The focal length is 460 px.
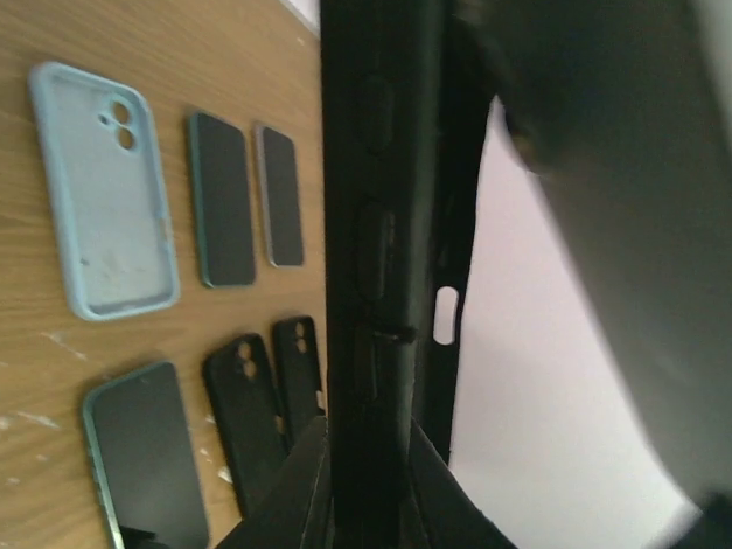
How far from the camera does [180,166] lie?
1.178 ft

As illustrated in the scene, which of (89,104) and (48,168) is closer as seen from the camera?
(48,168)

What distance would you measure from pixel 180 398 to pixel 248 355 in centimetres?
9.6

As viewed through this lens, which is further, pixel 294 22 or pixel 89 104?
pixel 294 22

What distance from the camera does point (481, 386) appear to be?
0.764 m

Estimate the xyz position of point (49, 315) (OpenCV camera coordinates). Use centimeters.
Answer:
(-17.5, 2.3, 24.9)

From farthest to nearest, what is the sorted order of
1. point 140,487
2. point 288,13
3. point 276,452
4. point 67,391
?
point 288,13 → point 276,452 → point 140,487 → point 67,391

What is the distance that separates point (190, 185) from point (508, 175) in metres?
0.528

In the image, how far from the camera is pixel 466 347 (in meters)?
0.769

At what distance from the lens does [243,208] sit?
0.419 m

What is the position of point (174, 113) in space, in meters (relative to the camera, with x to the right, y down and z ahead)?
(-0.152, -0.127, 0.361)

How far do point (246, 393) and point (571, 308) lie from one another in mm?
531

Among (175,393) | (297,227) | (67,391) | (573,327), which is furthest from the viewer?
(573,327)

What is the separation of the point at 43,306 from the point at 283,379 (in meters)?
0.239

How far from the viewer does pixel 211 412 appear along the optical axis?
360 mm

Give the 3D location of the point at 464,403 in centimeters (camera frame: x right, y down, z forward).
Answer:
(16.6, 21.9, 77.6)

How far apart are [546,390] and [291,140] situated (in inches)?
21.51

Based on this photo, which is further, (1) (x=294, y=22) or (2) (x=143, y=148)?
(1) (x=294, y=22)

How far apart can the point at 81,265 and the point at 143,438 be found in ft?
0.374

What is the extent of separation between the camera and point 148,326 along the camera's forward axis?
313mm

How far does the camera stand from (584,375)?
2.333ft

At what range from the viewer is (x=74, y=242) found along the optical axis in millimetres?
263

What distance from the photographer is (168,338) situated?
0.328 m
